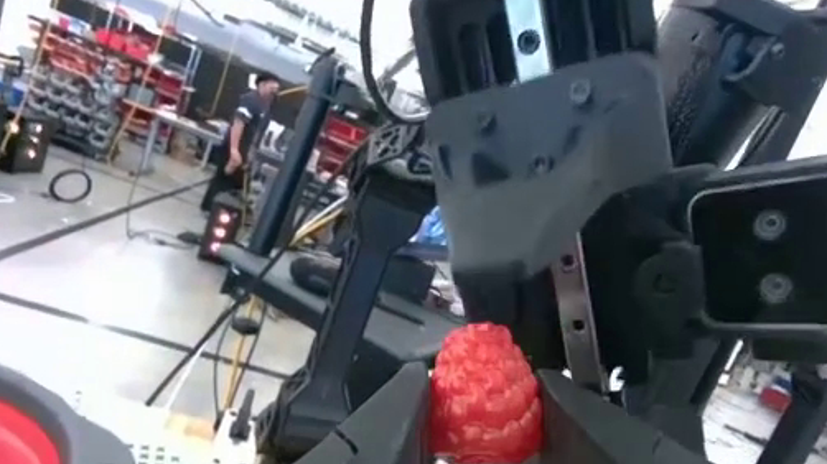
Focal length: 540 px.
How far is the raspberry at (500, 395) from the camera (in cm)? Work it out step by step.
Actual size ~ 1.9 cm
Opposite edges: (430, 395), (539, 395)
Apparent size = 539 - 430 = 109 px
Distance from the camera = focal length * actual size / apparent size = 540 * 1.9 / 109 = 9.4 cm
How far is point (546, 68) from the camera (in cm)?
14.0
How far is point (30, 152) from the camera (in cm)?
397.7
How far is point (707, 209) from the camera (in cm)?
15.1
